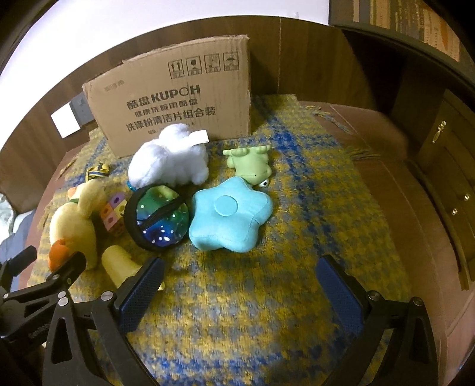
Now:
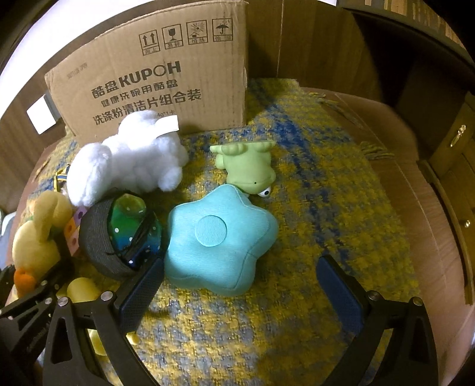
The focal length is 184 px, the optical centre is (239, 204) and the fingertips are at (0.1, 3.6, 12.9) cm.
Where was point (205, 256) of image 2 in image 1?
[222, 222]
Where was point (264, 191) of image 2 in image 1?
[263, 182]
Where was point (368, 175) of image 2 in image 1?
[350, 171]
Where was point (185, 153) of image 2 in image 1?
[207, 157]
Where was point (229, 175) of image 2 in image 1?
[237, 171]
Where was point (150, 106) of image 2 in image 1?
[176, 118]
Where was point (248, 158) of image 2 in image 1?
[250, 158]
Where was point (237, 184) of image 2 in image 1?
[242, 177]
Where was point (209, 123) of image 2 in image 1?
[221, 134]
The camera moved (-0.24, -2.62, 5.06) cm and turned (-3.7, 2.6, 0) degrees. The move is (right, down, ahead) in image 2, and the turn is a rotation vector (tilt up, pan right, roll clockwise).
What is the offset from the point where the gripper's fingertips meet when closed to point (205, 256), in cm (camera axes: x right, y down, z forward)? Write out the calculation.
Match in image 1: (222, 222)
Lens distortion: small
Corrected for the turn = (222, 222) rotated by (3.7, -2.6, 0) degrees = (214, 210)
Parallax in y = 210 − 256 = -46 px
Pixels from centre = 210 − 204 = 6 px
Depth = (focal length × move down − pixels from centre × move ahead) ÷ parallax = (184 × (-2.62) − 6 × 5.06) ÷ (-46) = (-482.08 − 30.36) ÷ (-46) = -512.44 ÷ (-46) = 11.1 cm
Right of the camera ≈ -2.1 cm
Down from the camera ≈ 3.3 cm
Offset = (right, down, depth) − fingertips = (-2.1, 3.3, 11.1) − (0.1, 3.6, 12.9) = (-2.2, -0.3, -1.8) cm
Is that point where the fingertips would close? maybe
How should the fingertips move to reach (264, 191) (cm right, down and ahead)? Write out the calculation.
Match in image 1: (263, 182)
Lens distortion: small
Corrected for the turn = (263, 182) rotated by (3.7, -2.6, 0) degrees = (255, 170)
Parallax in y = 170 − 191 = -21 px
Pixels from centre = 170 − 204 = -34 px
Depth = (focal length × move down − pixels from centre × move ahead) ÷ parallax = (184 × (-2.62) − (-34) × 5.06) ÷ (-21) = (-482.08 − (-172.04)) ÷ (-21) = -310.04 ÷ (-21) = 14.8 cm
Right of the camera = (x − centre x) × depth ÷ focal length = (264 − 239) × 14.8 ÷ 184 = 2.0 cm
Down from the camera = (y − centre y) × depth ÷ focal length = (191 − 204) × 14.8 ÷ 184 = -1.0 cm
Offset = (right, down, depth) − fingertips = (2.0, -1.0, 14.8) − (0.1, 3.6, 12.9) = (1.9, -4.6, 1.9) cm
Is that point where the fingertips would close? no
